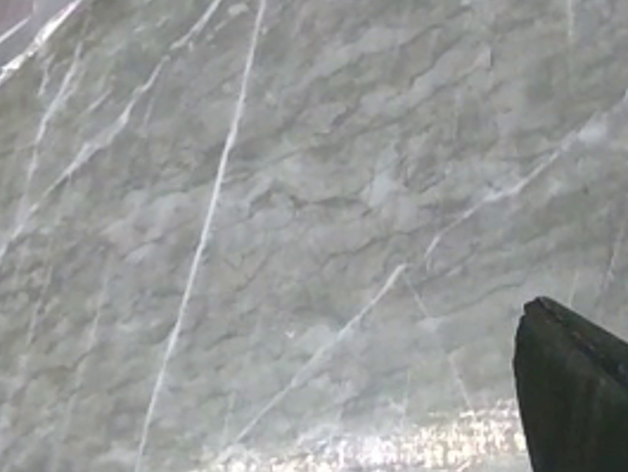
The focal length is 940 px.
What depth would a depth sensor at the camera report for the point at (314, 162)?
33.6 cm.
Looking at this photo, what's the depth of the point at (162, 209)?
36.6 cm.
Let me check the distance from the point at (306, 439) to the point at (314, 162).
9.7 cm.
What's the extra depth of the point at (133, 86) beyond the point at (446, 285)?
9.3 cm.
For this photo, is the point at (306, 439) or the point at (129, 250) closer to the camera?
The point at (306, 439).
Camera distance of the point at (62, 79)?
41.6 cm.
